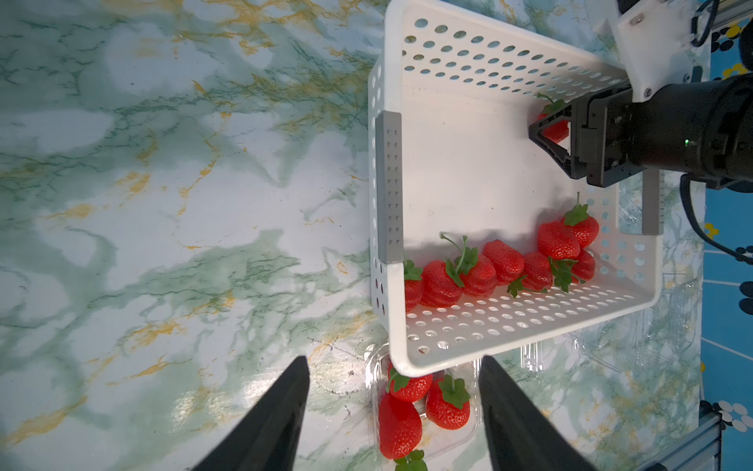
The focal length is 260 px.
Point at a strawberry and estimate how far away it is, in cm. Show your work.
Pixel: (448, 398)
Edge pixels: (426, 402), (469, 402)
Apparent size = 469 − 426 = 43 px
Actual size ≈ 3.8 cm
Depth = focal length × actual size ÷ apparent size = 260 × 3.8 ÷ 43 = 23.0 cm
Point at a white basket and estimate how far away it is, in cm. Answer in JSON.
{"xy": [464, 125], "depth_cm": 26.6}
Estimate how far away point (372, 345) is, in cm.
23.6
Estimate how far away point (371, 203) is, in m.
0.221
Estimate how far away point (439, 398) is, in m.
0.237
